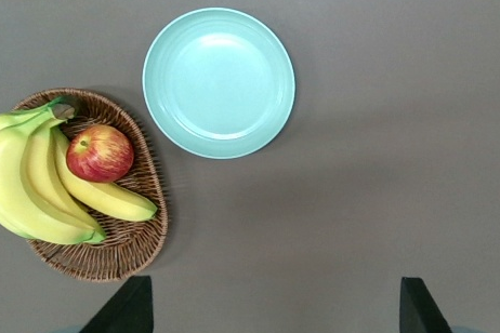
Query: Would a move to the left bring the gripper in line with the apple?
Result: Yes.
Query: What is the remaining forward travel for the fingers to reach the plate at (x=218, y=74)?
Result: 41.1 cm.
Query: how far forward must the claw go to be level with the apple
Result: 34.9 cm.
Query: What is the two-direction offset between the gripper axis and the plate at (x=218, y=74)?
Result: 10.7 cm to the left / 9.9 cm up.
